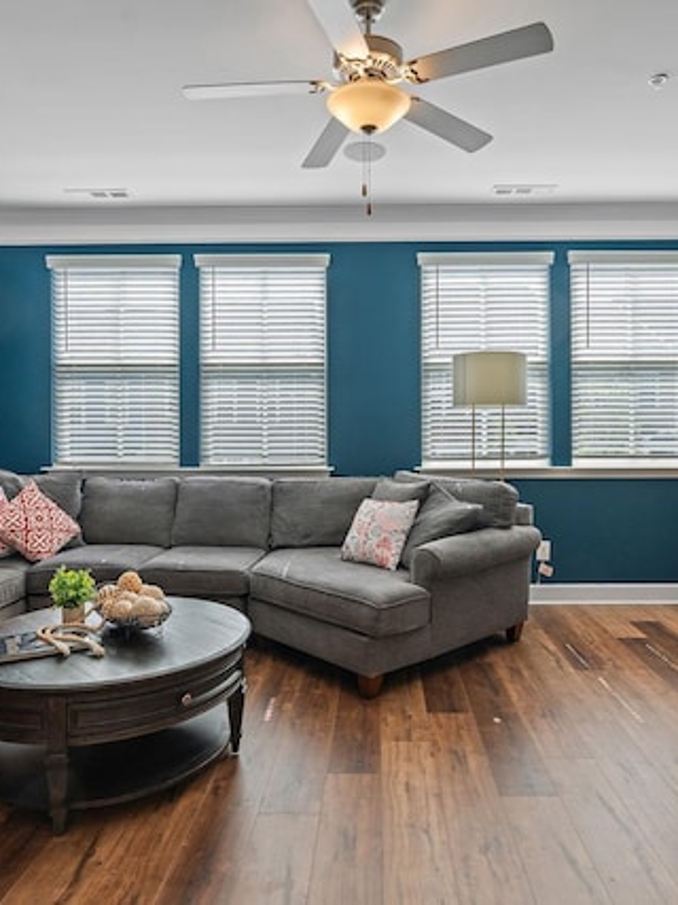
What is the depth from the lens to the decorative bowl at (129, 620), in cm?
265.2
